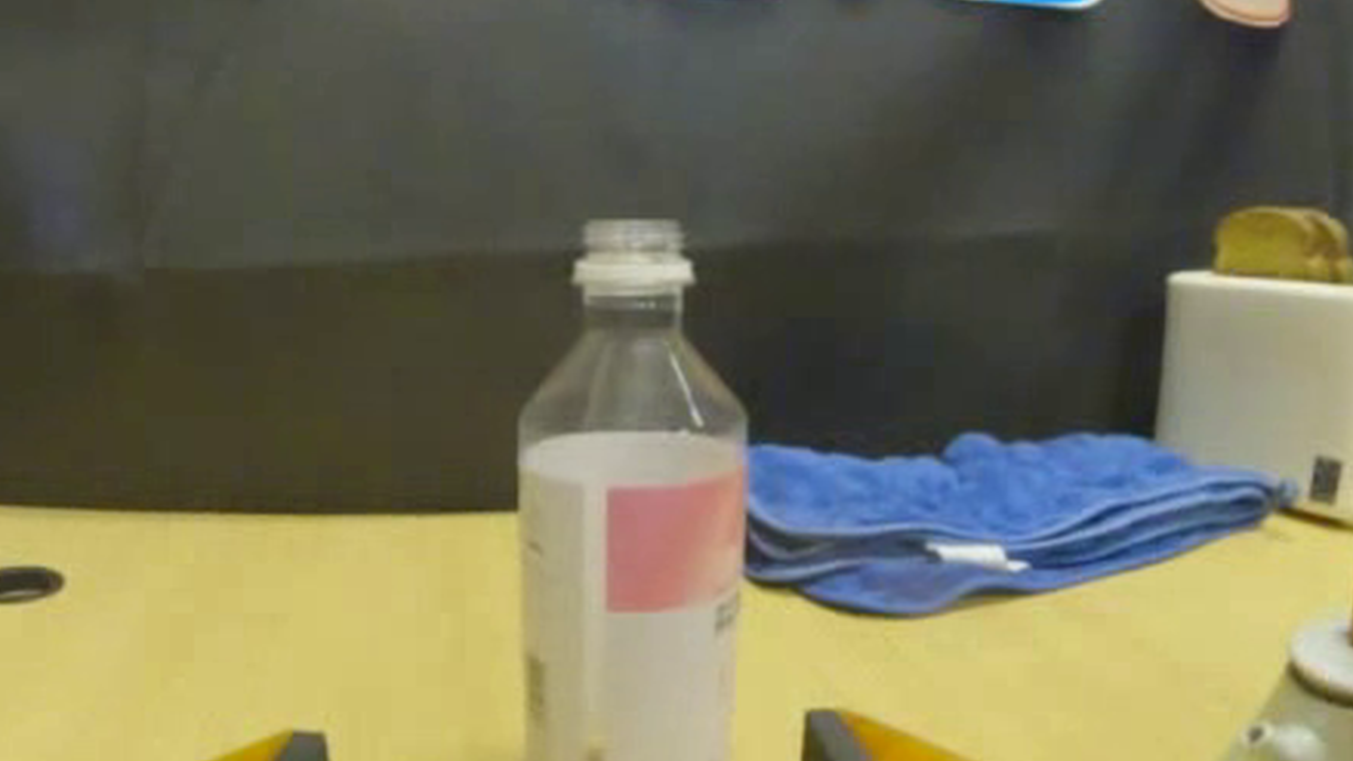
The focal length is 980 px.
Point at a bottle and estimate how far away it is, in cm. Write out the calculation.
Position in the image: (627, 442)
Edge pixels: (522, 540), (744, 540)
Apparent size = 744 − 522 = 222 px
Real size ≈ 6.0 cm
Distance = focal length × real size / apparent size = 980 × 6.0 / 222 = 26.5 cm
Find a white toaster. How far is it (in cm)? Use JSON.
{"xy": [1314, 374], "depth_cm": 52.6}
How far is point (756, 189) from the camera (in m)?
0.660
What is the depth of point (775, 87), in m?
0.656
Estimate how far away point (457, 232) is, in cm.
64.3
